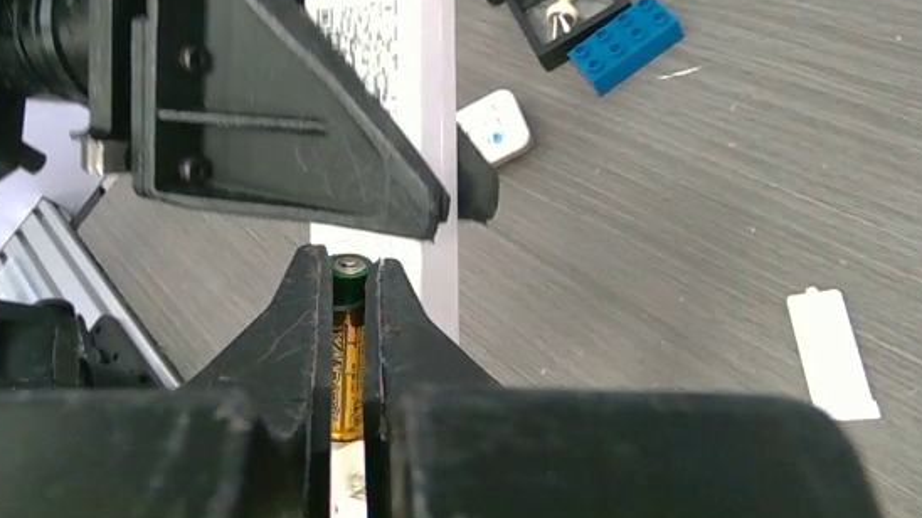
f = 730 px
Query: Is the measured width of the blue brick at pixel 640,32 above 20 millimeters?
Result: yes
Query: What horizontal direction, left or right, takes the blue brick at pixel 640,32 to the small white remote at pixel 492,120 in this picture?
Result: left
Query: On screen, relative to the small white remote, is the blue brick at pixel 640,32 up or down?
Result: up
